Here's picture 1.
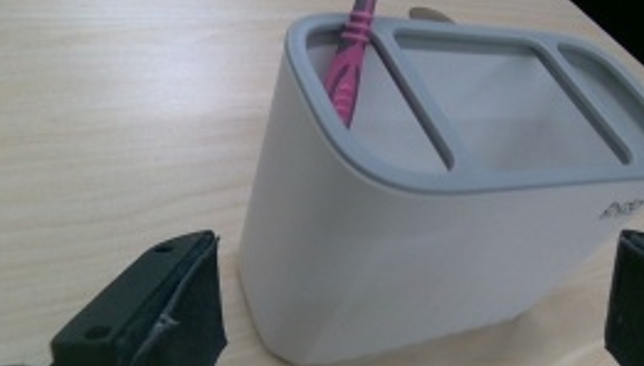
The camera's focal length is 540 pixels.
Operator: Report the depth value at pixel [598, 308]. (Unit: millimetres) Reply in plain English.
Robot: Pixel [598, 308] sits about 279mm away.
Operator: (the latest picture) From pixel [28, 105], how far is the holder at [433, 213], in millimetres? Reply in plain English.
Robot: ~214mm
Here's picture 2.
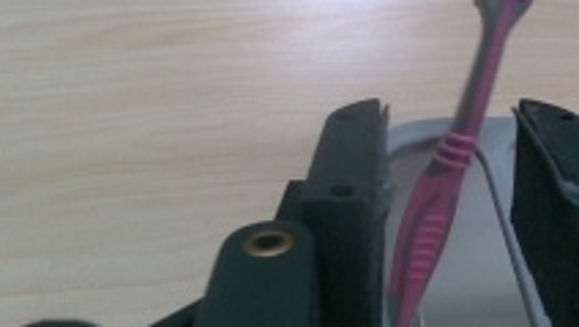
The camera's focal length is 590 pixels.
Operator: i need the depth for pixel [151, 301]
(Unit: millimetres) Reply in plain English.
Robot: 225mm, roughly.
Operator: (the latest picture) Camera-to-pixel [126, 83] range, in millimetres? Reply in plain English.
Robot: Around 281mm.
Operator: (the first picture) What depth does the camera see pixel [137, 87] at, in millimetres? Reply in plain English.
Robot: Roughly 296mm from the viewpoint.
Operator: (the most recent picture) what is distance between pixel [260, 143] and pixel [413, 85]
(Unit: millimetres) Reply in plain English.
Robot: Straight line: 87mm.
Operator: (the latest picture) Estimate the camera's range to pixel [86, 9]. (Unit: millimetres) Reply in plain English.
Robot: The camera is 305mm from pixel [86, 9].
